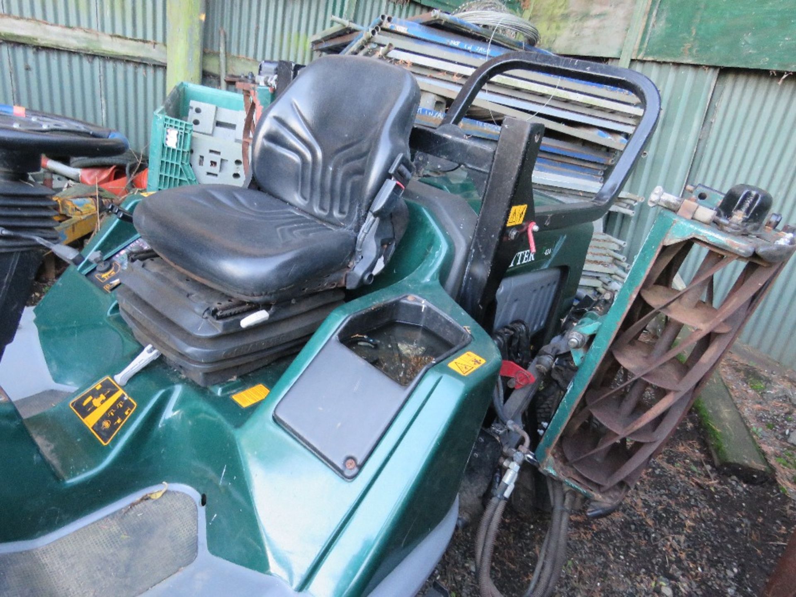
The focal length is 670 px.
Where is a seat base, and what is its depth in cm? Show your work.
Location: (212, 323)
Opposite edges: (120, 307), (308, 338)
Span in the image = sqrt((308 - 120)**2 + (338 - 307)**2) = 191 px
True span ~ 40.1 cm
Depth = focal length * true span / span in the image = 670 * 40.1 / 191 = 140.7 cm
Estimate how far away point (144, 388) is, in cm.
142.0
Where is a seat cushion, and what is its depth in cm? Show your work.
Location: (243, 240)
Opposite edges: (134, 213), (347, 266)
Span in the image = sqrt((347 - 134)**2 + (266 - 213)**2) = 219 px
True span ~ 46.0 cm
Depth = focal length * true span / span in the image = 670 * 46.0 / 219 = 140.7 cm
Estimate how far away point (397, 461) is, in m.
1.21
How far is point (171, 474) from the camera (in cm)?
138.9
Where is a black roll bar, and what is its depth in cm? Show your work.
Location: (582, 74)
Opposite edges: (496, 57), (629, 171)
Span in the image = sqrt((629 - 496)**2 + (171 - 57)**2) = 175 px
True span ~ 46.5 cm
Depth = focal length * true span / span in the image = 670 * 46.5 / 175 = 178.0 cm
